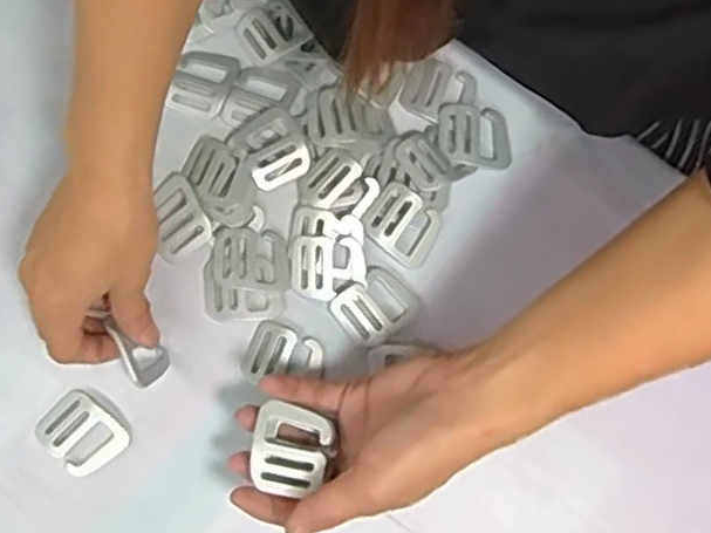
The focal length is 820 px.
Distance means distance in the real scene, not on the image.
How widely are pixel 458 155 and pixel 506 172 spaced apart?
3.3cm

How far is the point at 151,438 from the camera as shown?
478 millimetres

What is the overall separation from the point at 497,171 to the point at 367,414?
183mm

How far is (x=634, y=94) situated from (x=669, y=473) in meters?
0.22

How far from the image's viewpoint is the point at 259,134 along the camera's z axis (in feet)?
1.67

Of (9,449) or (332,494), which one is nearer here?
(332,494)

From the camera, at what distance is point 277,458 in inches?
16.59

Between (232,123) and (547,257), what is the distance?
0.22m

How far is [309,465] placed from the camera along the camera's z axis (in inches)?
16.56

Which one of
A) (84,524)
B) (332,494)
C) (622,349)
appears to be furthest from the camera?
(84,524)

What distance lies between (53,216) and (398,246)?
0.20 m

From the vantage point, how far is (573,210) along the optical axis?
1.684 ft

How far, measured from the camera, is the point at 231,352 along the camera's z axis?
48.9cm

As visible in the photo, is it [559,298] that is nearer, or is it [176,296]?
[559,298]

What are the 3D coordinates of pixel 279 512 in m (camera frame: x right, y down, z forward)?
(-0.039, 0.126, 0.419)

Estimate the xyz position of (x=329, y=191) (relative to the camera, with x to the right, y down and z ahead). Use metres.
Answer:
(-0.016, -0.046, 0.498)

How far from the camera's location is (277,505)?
1.377 feet

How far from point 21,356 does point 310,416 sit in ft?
0.64

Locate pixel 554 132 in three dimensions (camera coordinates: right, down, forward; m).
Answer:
(0.125, -0.085, 0.518)

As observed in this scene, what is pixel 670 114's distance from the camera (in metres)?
0.46

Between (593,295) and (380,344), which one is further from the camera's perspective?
(380,344)

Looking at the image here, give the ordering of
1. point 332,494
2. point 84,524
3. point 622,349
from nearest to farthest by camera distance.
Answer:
point 622,349
point 332,494
point 84,524

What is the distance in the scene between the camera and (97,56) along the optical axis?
369 millimetres
